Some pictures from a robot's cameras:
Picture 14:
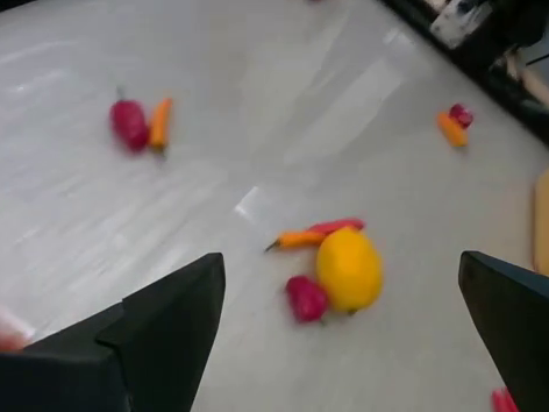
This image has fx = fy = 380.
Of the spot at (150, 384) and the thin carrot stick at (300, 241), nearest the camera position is the spot at (150, 384).
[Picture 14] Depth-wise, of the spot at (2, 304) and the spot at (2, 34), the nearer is the spot at (2, 304).
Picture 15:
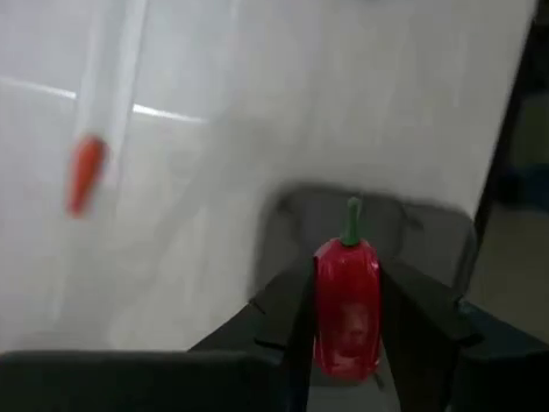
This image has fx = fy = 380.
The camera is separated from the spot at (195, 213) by 290 millimetres.
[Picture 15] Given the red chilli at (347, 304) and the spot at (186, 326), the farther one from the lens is the spot at (186, 326).
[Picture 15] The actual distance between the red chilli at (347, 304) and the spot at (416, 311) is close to 23 millimetres.
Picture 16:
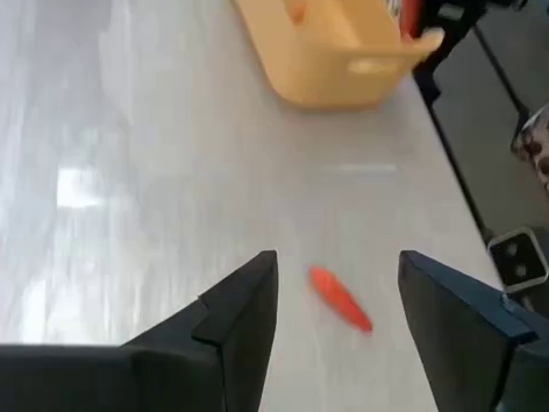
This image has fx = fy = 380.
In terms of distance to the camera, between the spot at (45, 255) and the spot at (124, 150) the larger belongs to the spot at (124, 150).
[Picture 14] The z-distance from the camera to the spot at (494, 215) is 435 millimetres.
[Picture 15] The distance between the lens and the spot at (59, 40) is 255 millimetres.
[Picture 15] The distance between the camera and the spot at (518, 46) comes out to 296 millimetres.
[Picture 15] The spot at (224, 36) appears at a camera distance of 268 millimetres.
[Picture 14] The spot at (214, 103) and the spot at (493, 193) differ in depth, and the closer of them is the spot at (214, 103).
